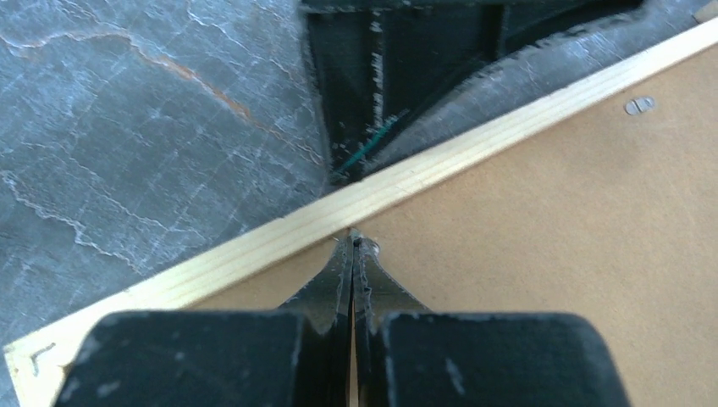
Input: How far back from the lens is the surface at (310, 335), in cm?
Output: The surface at (310, 335) sits 4.0 cm from the camera.
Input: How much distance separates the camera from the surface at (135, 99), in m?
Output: The surface at (135, 99) sits 0.167 m from the camera.
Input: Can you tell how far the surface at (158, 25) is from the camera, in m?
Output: Looking through the camera, the surface at (158, 25) is about 0.179 m away.
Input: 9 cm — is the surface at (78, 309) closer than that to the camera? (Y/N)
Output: N
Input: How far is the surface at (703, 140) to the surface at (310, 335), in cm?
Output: A string stretched from the surface at (703, 140) to the surface at (310, 335) would measure 28.5 cm.
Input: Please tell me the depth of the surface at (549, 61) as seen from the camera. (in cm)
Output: In this image, the depth of the surface at (549, 61) is roughly 22.1 cm.
